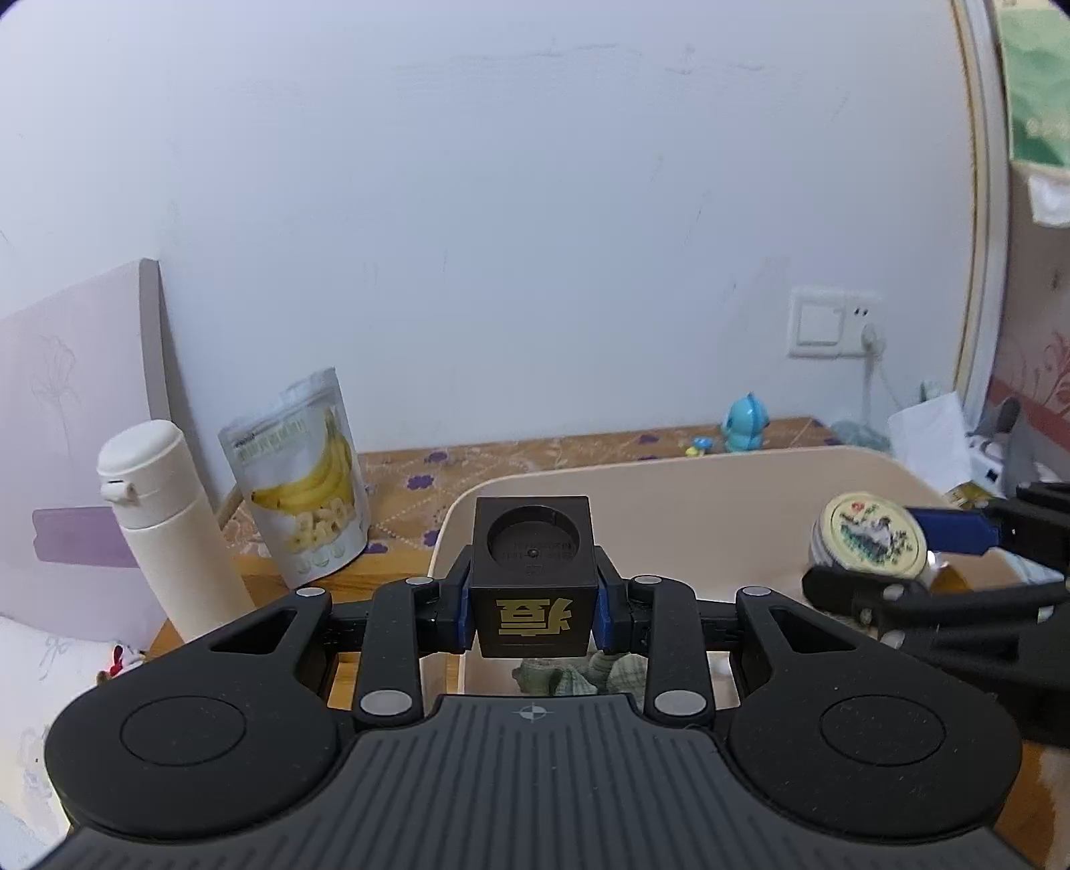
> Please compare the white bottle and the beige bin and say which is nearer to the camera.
white bottle
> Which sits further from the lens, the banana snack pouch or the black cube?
banana snack pouch
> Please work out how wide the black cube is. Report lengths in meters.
0.031
